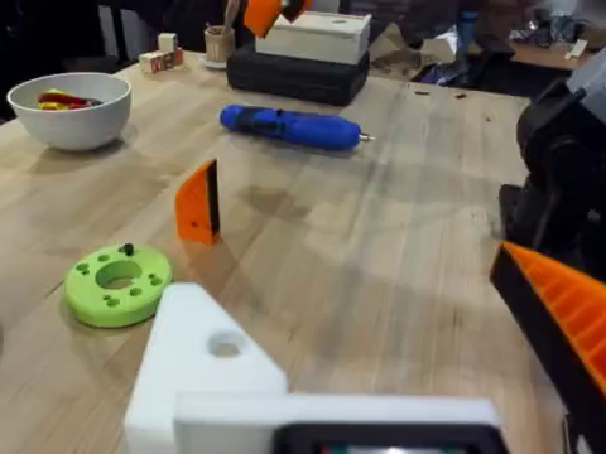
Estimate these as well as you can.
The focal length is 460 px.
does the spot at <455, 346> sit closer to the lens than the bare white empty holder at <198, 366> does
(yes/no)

no

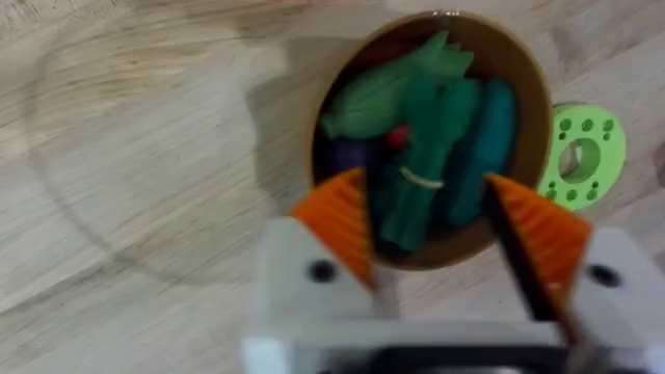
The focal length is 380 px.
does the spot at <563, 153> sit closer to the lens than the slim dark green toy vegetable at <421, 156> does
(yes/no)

no

